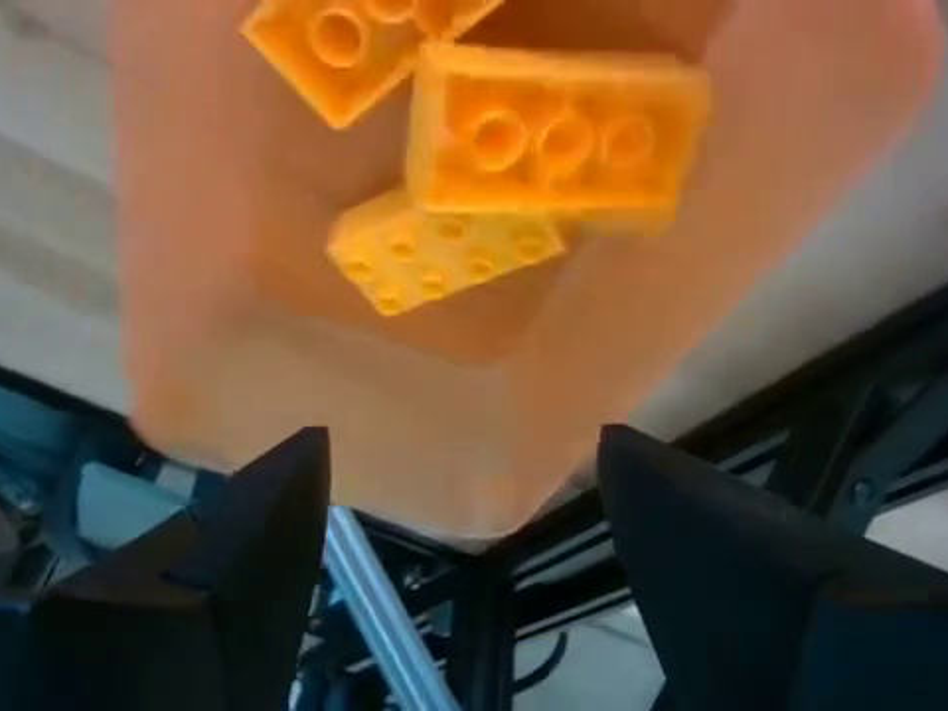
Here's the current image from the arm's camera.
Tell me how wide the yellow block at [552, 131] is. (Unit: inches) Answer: 1.4 inches
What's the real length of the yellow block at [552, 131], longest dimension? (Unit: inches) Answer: 2.8 inches
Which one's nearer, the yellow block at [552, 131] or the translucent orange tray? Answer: the yellow block
